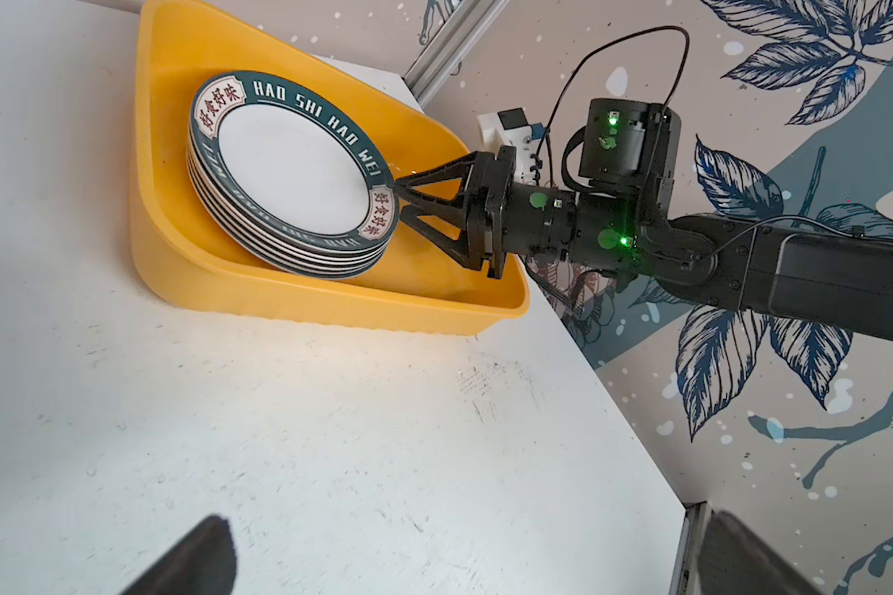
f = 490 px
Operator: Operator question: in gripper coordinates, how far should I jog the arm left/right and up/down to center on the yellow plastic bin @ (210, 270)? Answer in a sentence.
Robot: To center the yellow plastic bin @ (210, 270) on the tool axis, the gripper moves 13.7 centimeters to the left and 3.8 centimeters down.
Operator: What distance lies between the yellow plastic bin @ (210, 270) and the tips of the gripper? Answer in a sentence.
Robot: Measured from the fingertips, the yellow plastic bin is 22.7 centimeters away.
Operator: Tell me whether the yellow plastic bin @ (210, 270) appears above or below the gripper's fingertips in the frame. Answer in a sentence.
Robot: The yellow plastic bin @ (210, 270) appears above the gripper's fingertips in the frame.
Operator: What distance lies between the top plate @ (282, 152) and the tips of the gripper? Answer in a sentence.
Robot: Measured from the fingertips, the top plate is 37.9 centimeters away.
